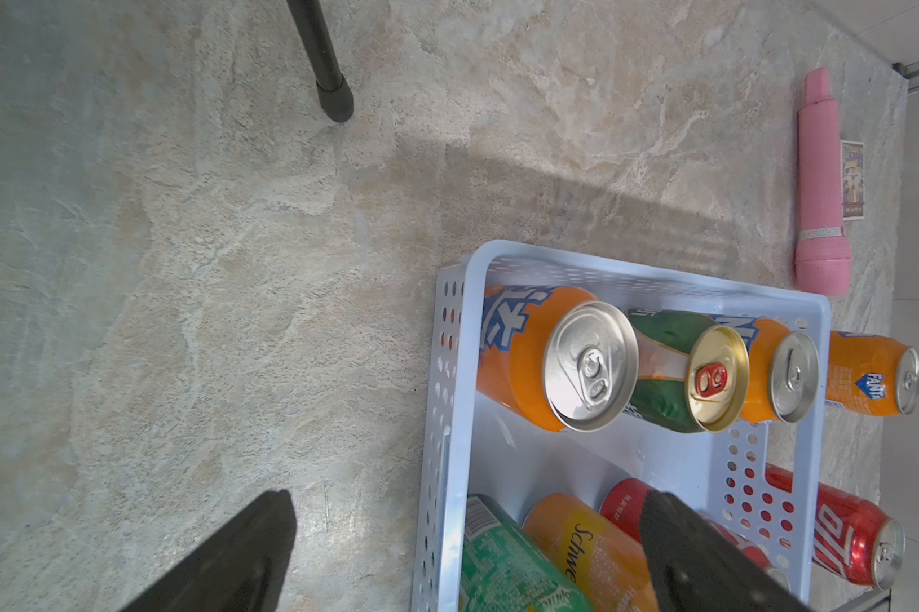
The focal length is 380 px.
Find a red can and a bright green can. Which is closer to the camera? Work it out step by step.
Red can: pixel (858, 535), depth: about 30.9 cm
Bright green can: pixel (512, 580), depth: about 18.8 cm
Compare the depths: 18.8 < 30.9
Closer: bright green can
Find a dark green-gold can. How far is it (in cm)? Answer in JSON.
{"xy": [689, 397], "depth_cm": 19.4}
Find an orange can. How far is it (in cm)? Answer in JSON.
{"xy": [876, 368], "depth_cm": 31.2}
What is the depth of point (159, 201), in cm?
19.0
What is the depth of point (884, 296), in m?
0.547
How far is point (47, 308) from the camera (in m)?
0.174
